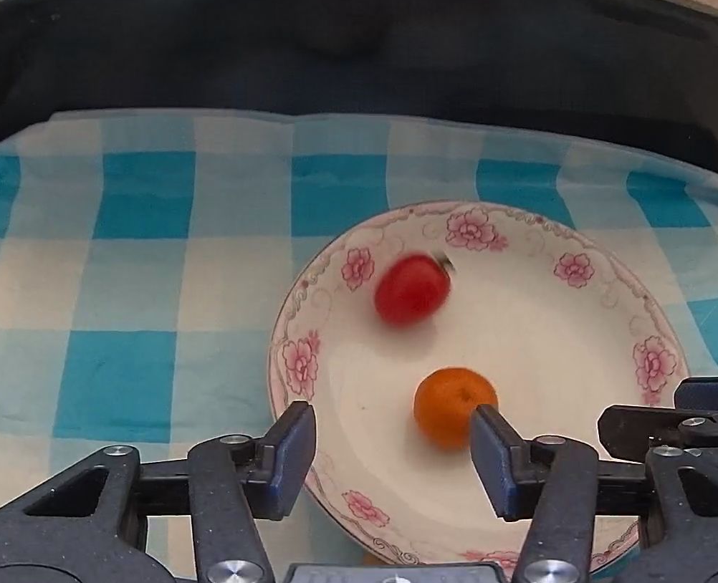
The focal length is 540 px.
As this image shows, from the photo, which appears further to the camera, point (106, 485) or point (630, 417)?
point (630, 417)

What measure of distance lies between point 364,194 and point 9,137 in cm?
22.3

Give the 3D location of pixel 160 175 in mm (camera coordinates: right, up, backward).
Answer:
(-115, 66, -289)

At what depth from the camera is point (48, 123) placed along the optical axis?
26.2 centimetres

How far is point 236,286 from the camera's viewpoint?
0.264 metres

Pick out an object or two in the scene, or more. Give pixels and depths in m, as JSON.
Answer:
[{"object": "red fruit", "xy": [413, 290], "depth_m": 0.237}, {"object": "plate", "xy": [549, 324], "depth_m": 0.253}]

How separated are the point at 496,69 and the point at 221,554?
28.1 centimetres

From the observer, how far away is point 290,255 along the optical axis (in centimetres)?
27.9

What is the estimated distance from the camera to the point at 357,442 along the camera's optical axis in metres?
0.211

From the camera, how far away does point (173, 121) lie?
0.280m

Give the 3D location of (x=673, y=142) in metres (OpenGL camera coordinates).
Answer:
(0.222, 0.107, -0.322)

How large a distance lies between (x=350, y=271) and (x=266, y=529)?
0.120 m

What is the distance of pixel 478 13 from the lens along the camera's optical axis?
0.246 meters

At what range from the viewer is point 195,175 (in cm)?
29.3

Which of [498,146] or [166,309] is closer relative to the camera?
[166,309]

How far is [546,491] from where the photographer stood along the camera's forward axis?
83 mm

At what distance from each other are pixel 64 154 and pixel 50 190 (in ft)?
0.075

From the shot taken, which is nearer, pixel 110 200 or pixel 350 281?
pixel 350 281
